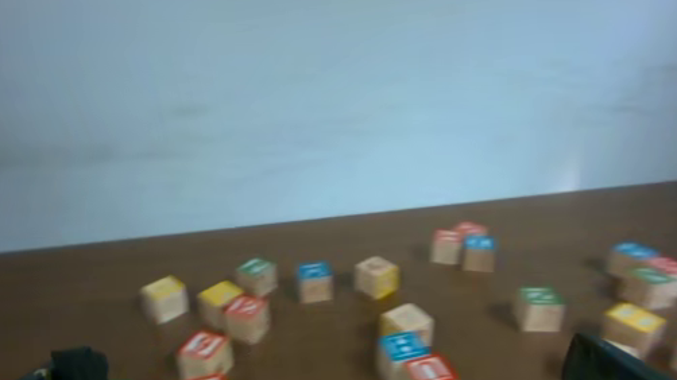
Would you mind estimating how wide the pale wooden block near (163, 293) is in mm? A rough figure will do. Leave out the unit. 48
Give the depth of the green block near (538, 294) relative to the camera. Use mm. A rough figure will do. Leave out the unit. 410
